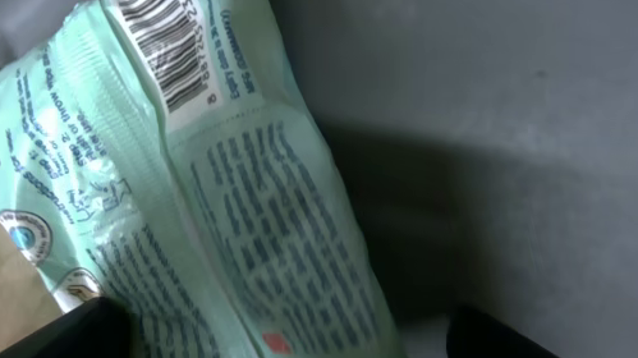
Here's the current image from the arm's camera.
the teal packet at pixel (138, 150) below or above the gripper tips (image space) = above
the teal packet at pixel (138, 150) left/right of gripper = left
